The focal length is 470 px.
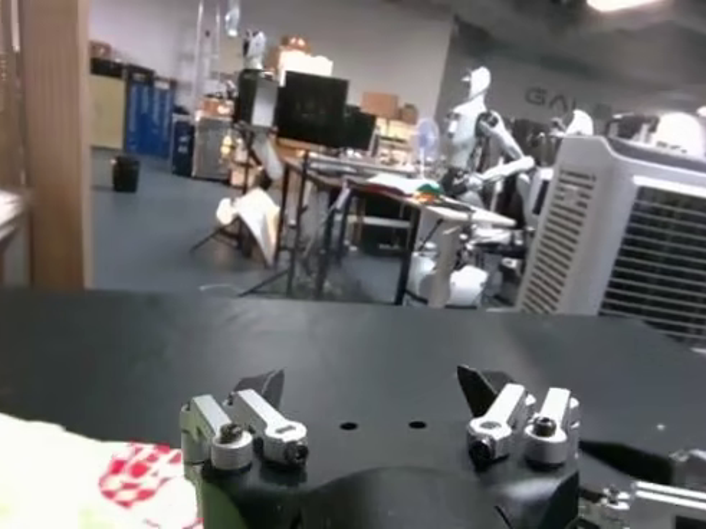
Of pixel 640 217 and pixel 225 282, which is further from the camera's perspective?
pixel 225 282

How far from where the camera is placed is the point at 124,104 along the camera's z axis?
22.047ft

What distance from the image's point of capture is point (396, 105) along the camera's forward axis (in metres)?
7.090

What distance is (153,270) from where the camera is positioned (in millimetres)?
2861

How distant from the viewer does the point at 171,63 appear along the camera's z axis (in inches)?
261.92

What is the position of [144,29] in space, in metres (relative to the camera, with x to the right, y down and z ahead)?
(-2.875, -3.233, 6.472)

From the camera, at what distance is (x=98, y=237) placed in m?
3.268

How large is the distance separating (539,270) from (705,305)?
0.472 metres

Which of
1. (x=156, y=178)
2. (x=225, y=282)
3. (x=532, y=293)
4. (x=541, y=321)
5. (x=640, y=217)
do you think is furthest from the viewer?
(x=156, y=178)

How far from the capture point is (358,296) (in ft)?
9.948

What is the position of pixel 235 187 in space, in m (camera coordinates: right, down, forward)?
(-1.486, -0.966, 5.952)

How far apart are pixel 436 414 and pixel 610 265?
41.99 inches

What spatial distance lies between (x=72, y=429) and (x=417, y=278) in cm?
275.1

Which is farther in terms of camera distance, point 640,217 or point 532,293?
point 532,293

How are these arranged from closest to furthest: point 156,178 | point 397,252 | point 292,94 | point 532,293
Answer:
point 532,293 < point 292,94 < point 397,252 < point 156,178

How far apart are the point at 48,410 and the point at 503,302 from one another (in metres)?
3.244

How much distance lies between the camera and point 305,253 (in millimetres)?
2542

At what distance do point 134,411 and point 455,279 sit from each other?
9.102 feet

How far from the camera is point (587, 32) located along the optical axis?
22.001 feet

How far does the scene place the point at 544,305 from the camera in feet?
5.067

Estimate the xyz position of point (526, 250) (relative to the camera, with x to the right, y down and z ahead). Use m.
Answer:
(0.638, -0.050, 1.730)

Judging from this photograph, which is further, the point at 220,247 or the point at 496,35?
the point at 496,35

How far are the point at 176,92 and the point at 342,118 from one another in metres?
5.515
